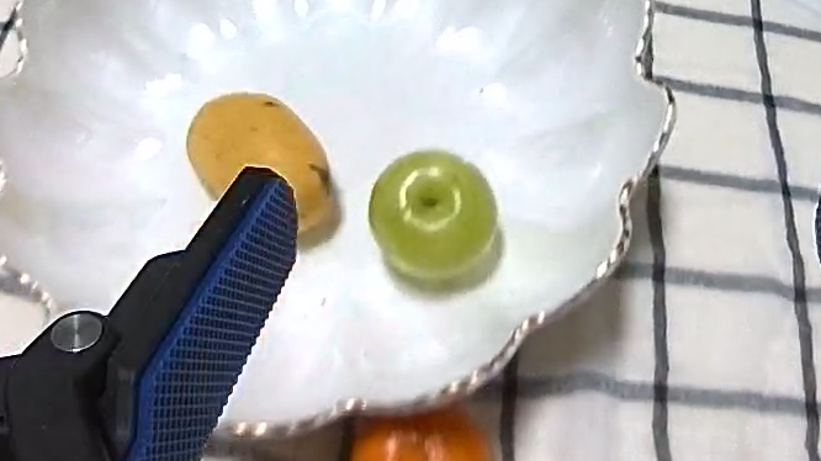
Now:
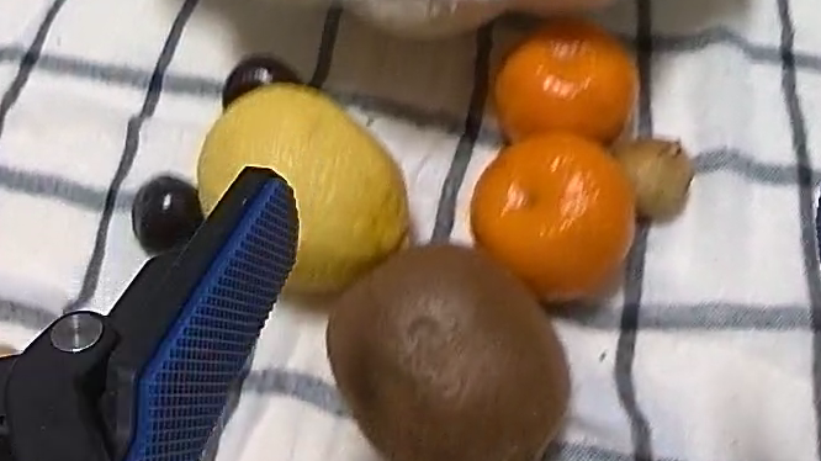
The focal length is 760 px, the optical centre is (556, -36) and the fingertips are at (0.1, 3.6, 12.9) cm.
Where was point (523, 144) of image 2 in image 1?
out of view
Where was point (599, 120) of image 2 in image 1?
out of view
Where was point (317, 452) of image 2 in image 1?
out of view
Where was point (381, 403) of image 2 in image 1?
out of view
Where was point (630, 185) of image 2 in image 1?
out of view
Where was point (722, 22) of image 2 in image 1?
[591, 364]
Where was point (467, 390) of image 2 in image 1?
out of view
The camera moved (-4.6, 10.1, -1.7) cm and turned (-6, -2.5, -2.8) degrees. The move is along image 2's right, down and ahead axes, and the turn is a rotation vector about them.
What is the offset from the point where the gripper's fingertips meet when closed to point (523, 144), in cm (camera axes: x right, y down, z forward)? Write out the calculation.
In image 1: out of view, so can't triangulate
Depth: about 21.3 cm
Right of the camera: about -1.0 cm
Down from the camera: about 5.2 cm
Offset = (right, down, depth) - fingertips = (-1.0, 5.2, 21.3) - (0.1, 3.6, 12.9) = (-1.1, 1.6, 8.4) cm
Would closing now pinch that exact spot? no
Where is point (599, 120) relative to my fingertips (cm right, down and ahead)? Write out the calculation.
In image 1: out of view, so can't triangulate
Depth: about 23.0 cm
Right of the camera = (x - centre x) * depth / focal length = (599 - 556) * 23.0 / 760 = 1.3 cm
Down from the camera = (y - centre y) * depth / focal length = (120 - (-36)) * 23.0 / 760 = 4.7 cm
Offset = (right, down, depth) - fingertips = (1.3, 4.7, 23.0) - (0.1, 3.6, 12.9) = (1.2, 1.1, 10.1) cm
Would closing now pinch that exact spot? no
